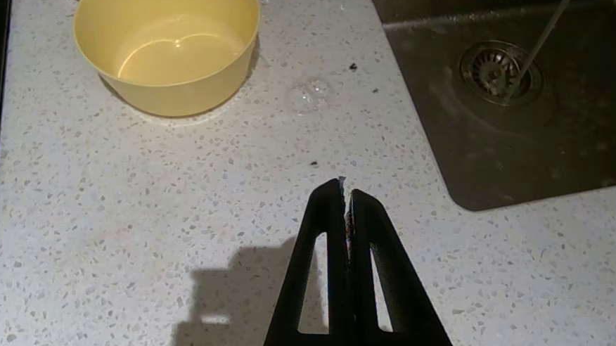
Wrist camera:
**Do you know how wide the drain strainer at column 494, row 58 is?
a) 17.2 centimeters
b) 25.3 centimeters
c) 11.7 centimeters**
c

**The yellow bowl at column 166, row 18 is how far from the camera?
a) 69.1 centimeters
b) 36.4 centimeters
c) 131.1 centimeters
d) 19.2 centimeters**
b

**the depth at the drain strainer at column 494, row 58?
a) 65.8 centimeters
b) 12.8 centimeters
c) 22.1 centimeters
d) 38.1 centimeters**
a

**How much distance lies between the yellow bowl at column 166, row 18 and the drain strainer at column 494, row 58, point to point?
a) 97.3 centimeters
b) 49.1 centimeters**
b

